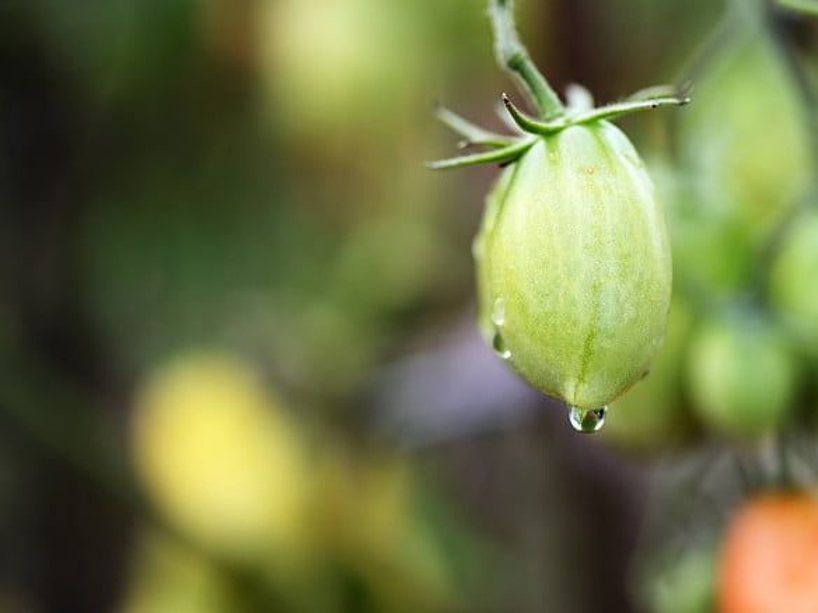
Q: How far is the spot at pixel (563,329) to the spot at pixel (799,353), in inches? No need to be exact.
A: 5 inches.
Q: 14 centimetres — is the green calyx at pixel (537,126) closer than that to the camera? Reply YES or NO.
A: NO.
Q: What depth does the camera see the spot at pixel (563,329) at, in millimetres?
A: 333 millimetres.
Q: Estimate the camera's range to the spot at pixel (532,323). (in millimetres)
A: 336 millimetres.
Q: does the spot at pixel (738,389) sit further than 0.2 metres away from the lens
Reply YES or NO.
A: YES.
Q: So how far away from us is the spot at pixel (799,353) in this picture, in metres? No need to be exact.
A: 0.46 metres.
